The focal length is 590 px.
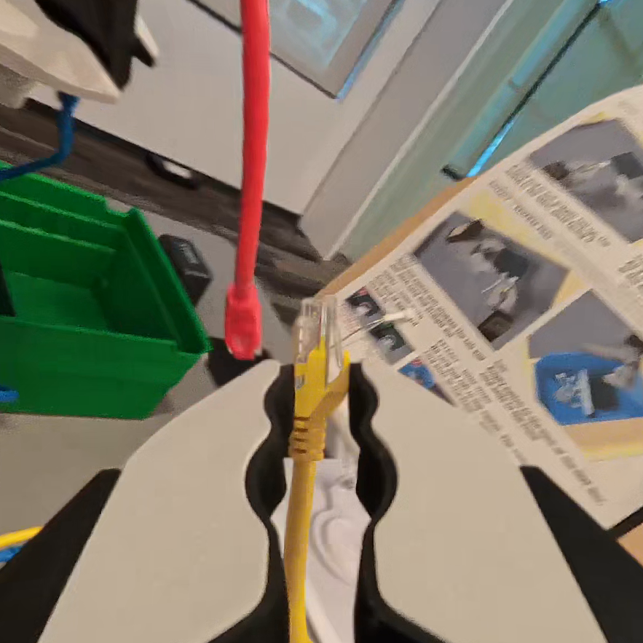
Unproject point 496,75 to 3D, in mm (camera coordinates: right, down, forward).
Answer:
(992, -1342, 3525)

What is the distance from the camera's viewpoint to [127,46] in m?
0.26

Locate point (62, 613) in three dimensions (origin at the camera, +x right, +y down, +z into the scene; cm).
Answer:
(-3.2, 3.6, 6.8)

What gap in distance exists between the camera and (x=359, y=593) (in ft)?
0.24

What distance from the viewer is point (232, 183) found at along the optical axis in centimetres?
360.0

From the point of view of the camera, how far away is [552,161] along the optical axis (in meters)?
0.49

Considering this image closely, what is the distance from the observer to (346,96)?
360.3cm

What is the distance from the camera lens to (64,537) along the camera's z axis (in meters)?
0.08

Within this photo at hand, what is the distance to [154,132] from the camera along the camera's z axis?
3199mm

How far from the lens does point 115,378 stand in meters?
0.47

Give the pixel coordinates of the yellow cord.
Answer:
(311,405)
